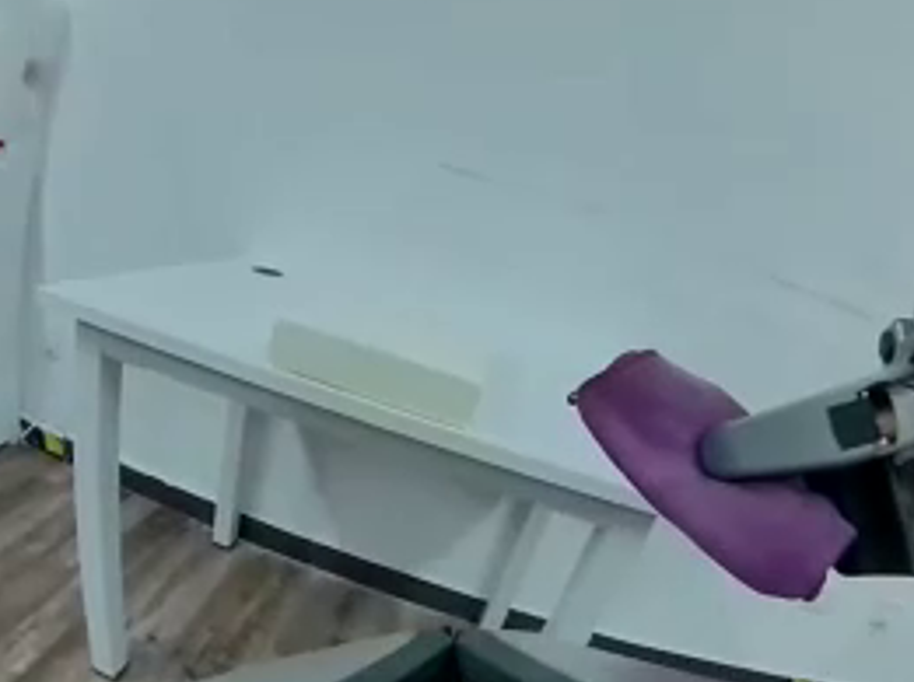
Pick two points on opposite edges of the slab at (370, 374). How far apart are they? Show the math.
True size ~ 24.4 cm
Endpoints: (272, 342), (475, 408)
Size in the image = sqrt((475 - 272)**2 + (408 - 342)**2) = 213 px
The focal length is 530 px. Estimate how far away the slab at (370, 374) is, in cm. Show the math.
Distance = focal length * true size / size in the image = 530 * 24.4 / 213 = 60.7 cm
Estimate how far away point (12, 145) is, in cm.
111.9
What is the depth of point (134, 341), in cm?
61.8
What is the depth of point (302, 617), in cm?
122.0
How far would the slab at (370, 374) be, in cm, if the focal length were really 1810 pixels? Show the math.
Distance = focal length * true size / size in the image = 1810 * 24.4 / 213 = 207.3 cm
